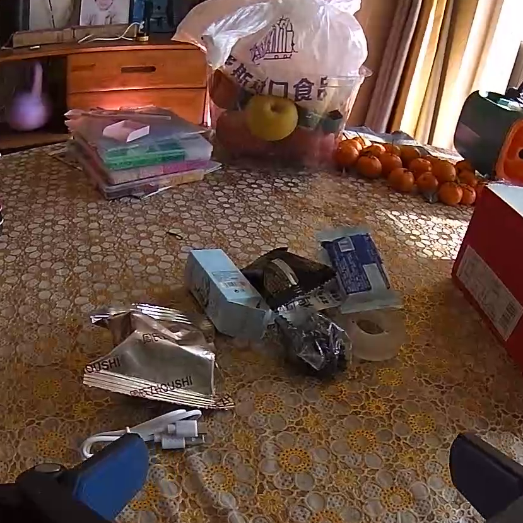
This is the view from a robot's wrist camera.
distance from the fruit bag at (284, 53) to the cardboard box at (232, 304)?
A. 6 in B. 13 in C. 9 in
B.

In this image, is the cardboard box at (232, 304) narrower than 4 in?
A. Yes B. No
A.

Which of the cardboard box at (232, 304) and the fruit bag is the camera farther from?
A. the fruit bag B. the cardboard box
A.

